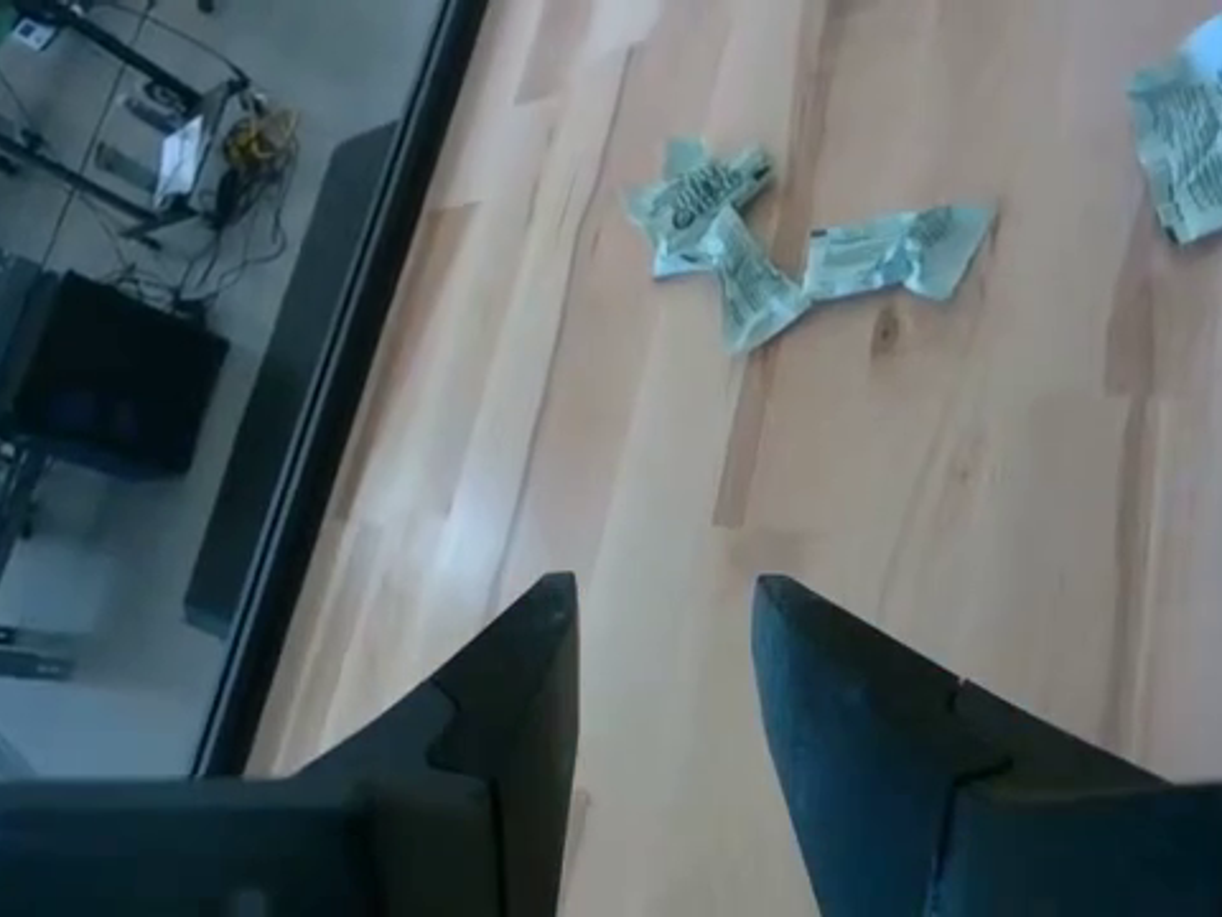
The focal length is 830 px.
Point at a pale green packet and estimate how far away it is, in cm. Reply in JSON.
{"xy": [905, 250], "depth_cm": 25.0}
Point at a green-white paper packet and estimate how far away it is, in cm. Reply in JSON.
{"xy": [1215, 149], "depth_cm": 20.7}
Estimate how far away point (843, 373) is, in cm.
25.9
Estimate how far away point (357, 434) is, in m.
0.421
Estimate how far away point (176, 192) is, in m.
2.856
